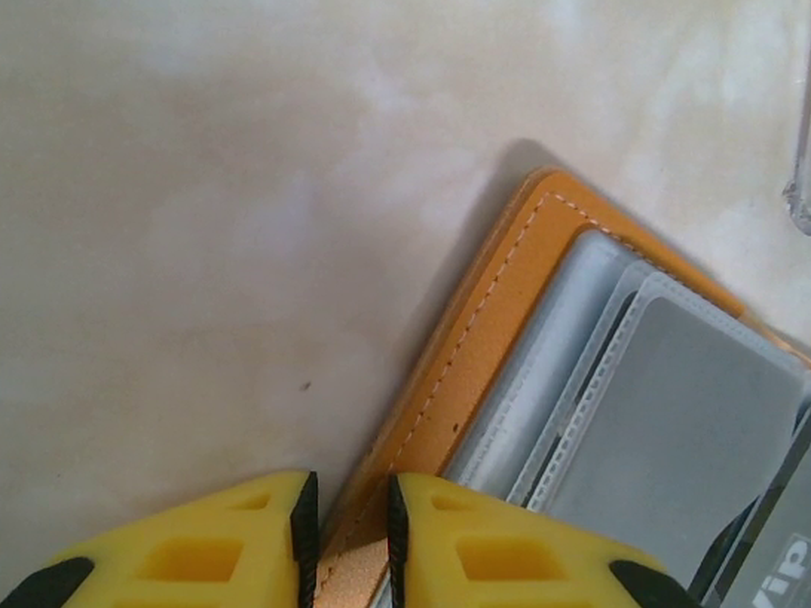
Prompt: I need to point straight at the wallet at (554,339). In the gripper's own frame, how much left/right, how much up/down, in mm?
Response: Right by 31 millimeters, then up by 25 millimeters

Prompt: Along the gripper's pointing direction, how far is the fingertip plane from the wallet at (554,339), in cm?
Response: 0.8 centimeters

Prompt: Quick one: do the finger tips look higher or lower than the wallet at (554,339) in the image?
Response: Lower

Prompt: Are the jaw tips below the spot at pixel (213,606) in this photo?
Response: No

